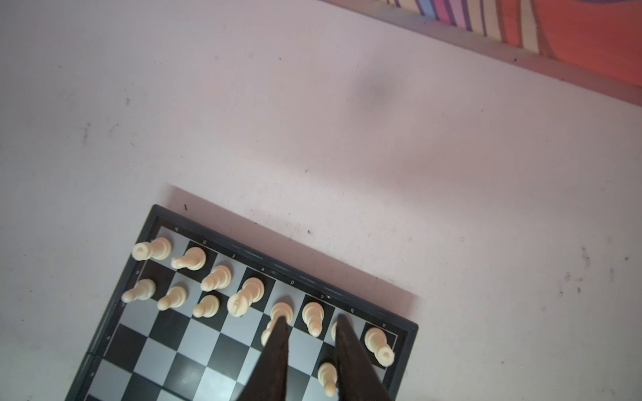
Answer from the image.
Which way, right or left, should the chessboard at (159, 355) be shifted to be centred horizontally in the image?
=> right
how far and which way, in camera directions (left/right, up/down, forward/back), is the white pawn at (143, 290) from the chessboard at (159, 355)? Use cm.
=> 1.0 to the left / 5.3 up / 0.4 back
